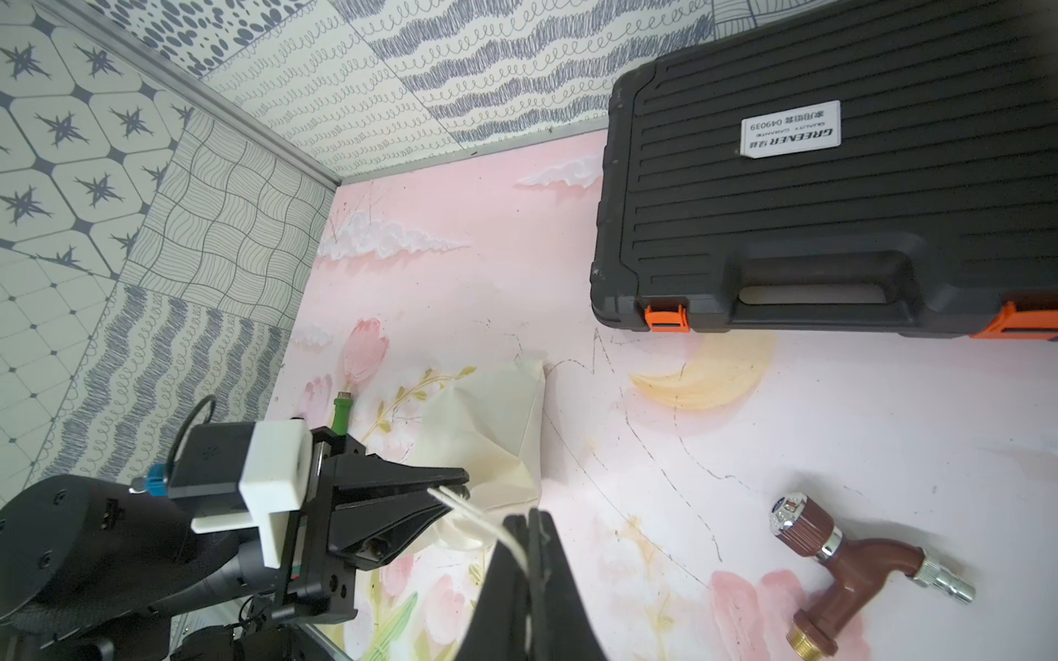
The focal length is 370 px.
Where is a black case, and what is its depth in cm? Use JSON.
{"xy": [920, 210], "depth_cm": 25.9}
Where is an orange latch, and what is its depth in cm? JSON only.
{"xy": [667, 322], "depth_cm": 34.7}
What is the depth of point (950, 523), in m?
0.265
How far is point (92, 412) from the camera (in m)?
0.575
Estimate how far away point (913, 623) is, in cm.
26.2
